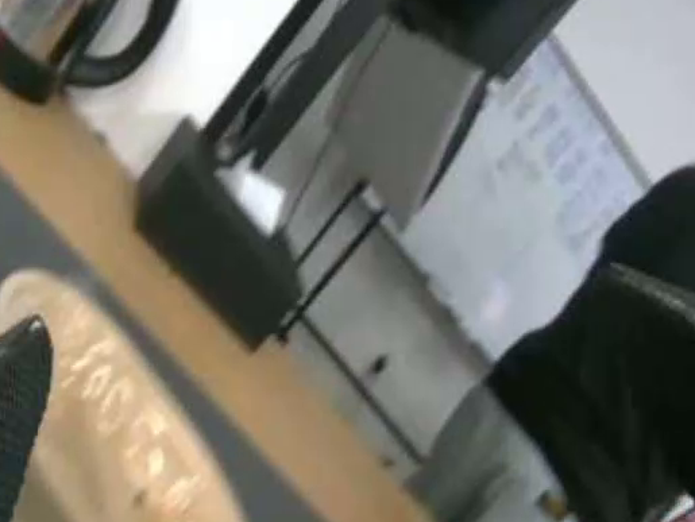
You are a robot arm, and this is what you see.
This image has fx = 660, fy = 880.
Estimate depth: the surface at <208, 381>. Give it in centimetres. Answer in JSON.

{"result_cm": 66.5}

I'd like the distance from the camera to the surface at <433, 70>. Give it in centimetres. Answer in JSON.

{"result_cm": 187.5}

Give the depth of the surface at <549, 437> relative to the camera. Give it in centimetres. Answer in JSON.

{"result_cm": 135.1}

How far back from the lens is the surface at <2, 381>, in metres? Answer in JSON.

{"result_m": 0.091}

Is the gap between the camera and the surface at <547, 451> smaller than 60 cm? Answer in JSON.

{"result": false}

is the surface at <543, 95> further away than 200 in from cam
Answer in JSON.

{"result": false}

